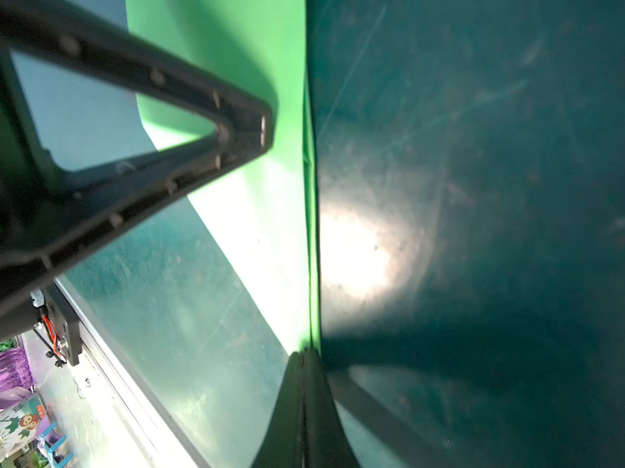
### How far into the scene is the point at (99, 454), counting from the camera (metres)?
0.323 metres.

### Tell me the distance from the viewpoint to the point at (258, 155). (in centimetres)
8.1 centimetres.

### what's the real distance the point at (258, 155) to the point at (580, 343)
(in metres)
0.087 metres.

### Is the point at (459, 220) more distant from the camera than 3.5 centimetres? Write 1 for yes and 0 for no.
1

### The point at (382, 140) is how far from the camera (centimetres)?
6.7 centimetres.

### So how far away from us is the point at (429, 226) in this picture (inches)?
2.6 inches.

